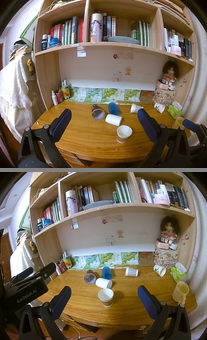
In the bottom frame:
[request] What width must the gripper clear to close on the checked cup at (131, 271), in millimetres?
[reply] About 62 mm across.
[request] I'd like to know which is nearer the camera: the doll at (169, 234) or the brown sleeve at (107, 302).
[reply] The brown sleeve is closer to the camera.
